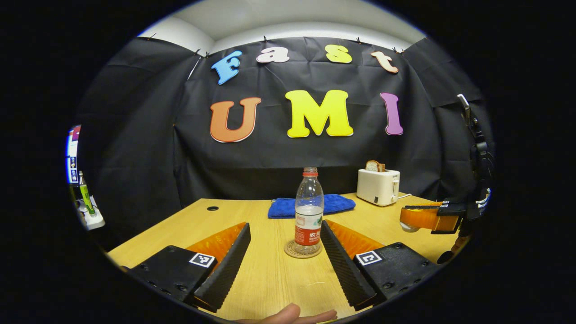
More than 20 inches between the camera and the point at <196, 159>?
yes

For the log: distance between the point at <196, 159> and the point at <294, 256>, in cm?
That's roughly 68.4 centimetres.

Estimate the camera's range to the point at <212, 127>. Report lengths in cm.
The point at <212, 127> sits about 65.6 centimetres away.

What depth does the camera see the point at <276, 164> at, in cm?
It's 65.5 centimetres away.

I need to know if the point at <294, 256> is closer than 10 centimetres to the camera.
no

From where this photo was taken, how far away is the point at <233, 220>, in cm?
The camera is 42.1 centimetres from the point at <233, 220>.

